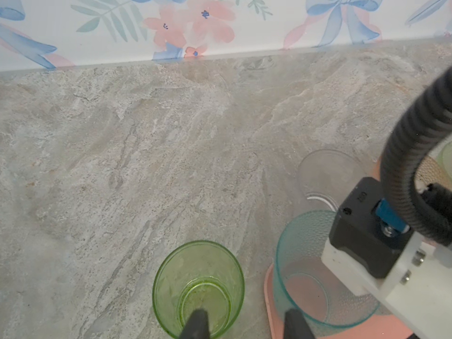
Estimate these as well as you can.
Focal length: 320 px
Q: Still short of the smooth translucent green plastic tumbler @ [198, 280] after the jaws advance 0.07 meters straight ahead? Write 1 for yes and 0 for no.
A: 1
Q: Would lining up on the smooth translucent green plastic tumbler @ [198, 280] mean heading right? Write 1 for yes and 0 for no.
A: 0
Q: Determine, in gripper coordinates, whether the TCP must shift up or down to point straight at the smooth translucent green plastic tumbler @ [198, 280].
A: down
